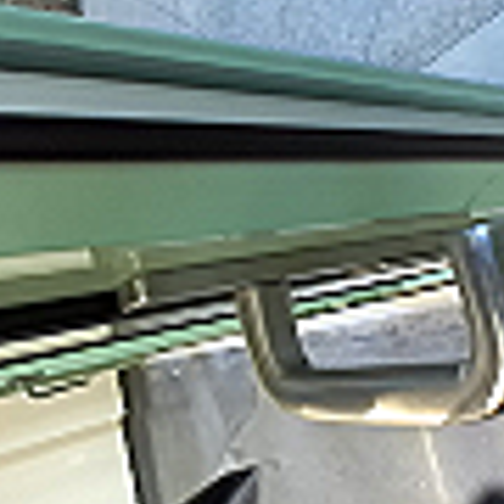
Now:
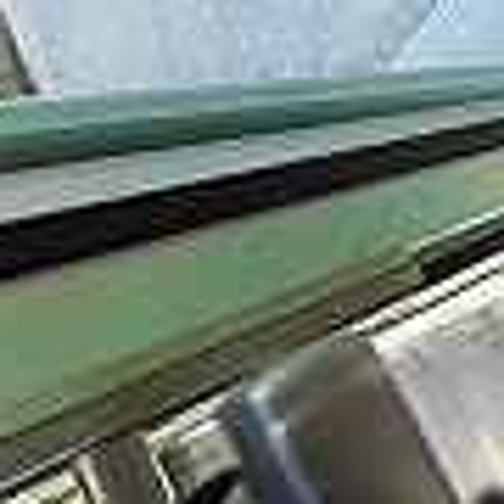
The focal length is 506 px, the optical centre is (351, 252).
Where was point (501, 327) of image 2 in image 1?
hidden
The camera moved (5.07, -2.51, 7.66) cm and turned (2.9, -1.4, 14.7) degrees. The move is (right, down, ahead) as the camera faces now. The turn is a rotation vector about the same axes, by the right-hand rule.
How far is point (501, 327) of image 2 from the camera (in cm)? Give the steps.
Same point in image 1: hidden, so can't triangulate
Depth ≈ 142.2 cm
